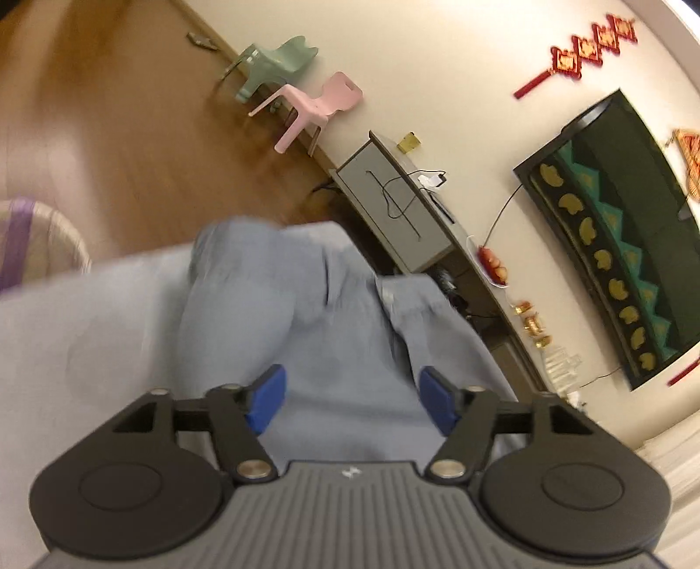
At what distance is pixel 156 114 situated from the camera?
1040 millimetres

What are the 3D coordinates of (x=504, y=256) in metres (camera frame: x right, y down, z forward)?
(0.801, -0.222, 1.585)

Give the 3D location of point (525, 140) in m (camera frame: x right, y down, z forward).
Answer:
(0.890, -0.814, 1.372)

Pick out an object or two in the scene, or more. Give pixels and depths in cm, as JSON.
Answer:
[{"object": "wooden floor", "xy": [110, 110], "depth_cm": 84.6}]

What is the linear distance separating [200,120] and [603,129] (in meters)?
1.957

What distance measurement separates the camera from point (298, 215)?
140.7cm

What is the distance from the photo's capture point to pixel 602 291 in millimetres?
1296

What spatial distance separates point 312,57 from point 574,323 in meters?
2.254

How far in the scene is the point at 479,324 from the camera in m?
1.593

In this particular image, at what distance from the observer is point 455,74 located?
55.79 inches

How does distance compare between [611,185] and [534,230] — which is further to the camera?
[534,230]

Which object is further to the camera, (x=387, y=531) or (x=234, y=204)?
(x=234, y=204)

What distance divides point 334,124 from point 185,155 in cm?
105.9

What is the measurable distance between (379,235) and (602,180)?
1169mm

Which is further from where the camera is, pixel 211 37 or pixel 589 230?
pixel 211 37

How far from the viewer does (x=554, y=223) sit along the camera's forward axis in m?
1.349

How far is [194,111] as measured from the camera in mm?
1251

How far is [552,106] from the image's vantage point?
124.4 centimetres
